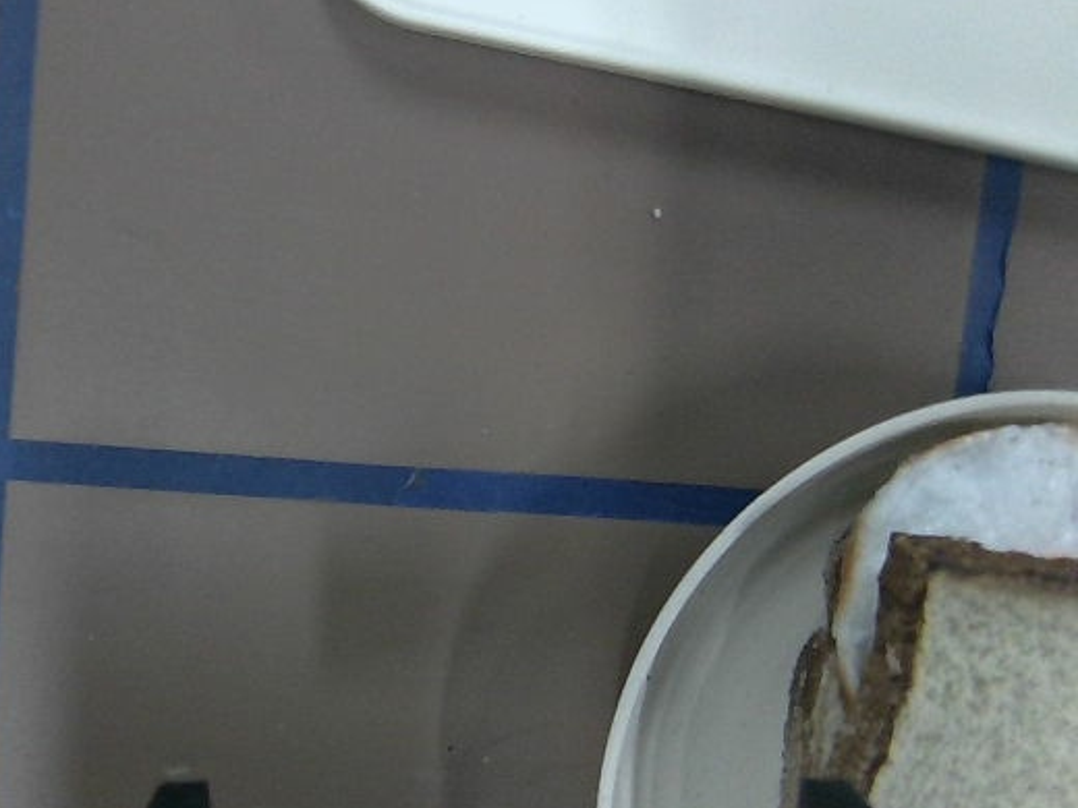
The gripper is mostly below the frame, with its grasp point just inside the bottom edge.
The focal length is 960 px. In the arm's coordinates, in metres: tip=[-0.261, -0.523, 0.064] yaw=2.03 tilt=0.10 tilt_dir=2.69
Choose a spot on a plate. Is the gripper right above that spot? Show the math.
Plate: pixel (693, 759)
Where the gripper would land: (446, 677)
Error right in the image: about 0.060 m
Error up in the image: about -0.021 m
Image right, in the arm's axes = (cos(yaw), sin(yaw)) = (cos(2.03), sin(2.03)) = (-0.443, 0.896)
Image up, in the arm's axes = (-sin(yaw), cos(yaw)) = (-0.896, -0.443)
Move = error right * image right + error up * image up = 0.060 * (-0.443, 0.896) + (-0.021) * (-0.896, -0.443) = (-0.008, 0.063) m
Goal = tip + move = (-0.261, -0.523) + (-0.008, 0.063) = (-0.269, -0.460) m
Length of the move = sqrt((-0.008)^2 + 0.063^2) = 0.064 m
Lined up (within 0.02 m)? 0.064 >= 0.02, so no
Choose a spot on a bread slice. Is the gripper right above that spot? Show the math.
Bread slice: pixel (956, 736)
Where the gripper would land: (446, 677)
Error right in the image: about 0.104 m
Error up in the image: about -0.004 m
Image right, in the arm's axes = (cos(yaw), sin(yaw)) = (cos(2.03), sin(2.03)) = (-0.443, 0.896)
Image up, in the arm's axes = (-sin(yaw), cos(yaw)) = (-0.896, -0.443)
Move = error right * image right + error up * image up = 0.104 * (-0.443, 0.896) + (-0.004) * (-0.896, -0.443) = (-0.042, 0.095) m
Goal = tip + move = (-0.261, -0.523) + (-0.042, 0.095) = (-0.303, -0.428) m
Length of the move = sqrt((-0.042)^2 + 0.095^2) = 0.104 m
Lined up (within 0.02 m)? 0.104 >= 0.02, so no
